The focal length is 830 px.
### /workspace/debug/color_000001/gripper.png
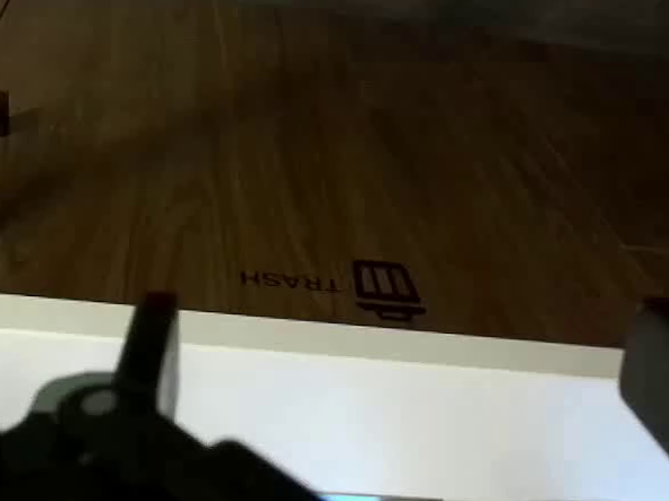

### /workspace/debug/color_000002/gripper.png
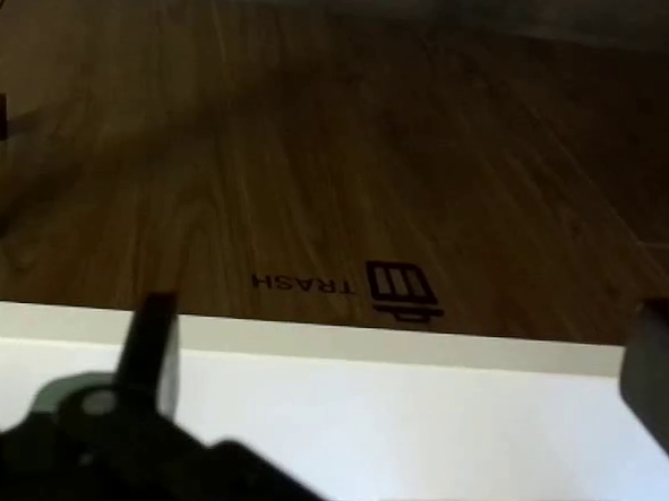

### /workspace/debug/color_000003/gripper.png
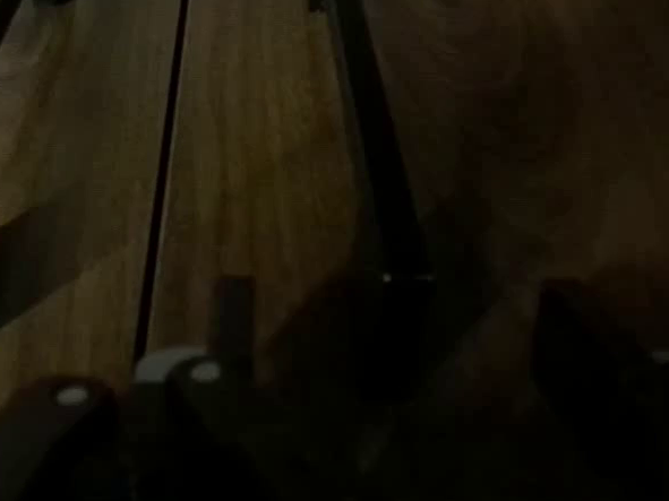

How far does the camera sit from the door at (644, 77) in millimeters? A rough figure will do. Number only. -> 298
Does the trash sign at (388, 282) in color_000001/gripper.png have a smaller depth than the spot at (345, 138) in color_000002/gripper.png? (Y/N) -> Y
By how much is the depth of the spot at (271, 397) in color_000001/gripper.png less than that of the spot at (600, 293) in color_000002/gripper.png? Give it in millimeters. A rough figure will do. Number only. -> 102
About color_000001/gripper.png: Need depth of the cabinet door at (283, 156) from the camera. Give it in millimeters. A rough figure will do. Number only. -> 844
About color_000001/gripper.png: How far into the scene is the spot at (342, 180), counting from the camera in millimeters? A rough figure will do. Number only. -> 829
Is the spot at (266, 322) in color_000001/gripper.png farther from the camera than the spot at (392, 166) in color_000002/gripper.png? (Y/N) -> N
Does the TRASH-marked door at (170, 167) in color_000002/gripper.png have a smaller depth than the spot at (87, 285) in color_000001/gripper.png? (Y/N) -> N
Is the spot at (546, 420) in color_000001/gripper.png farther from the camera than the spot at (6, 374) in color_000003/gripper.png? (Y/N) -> Y
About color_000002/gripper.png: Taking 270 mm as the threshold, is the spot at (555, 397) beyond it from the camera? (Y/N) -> Y
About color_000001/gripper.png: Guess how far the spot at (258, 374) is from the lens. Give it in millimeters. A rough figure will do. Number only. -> 611
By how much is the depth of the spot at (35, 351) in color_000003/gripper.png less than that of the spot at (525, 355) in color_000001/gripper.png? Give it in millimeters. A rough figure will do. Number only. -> 483
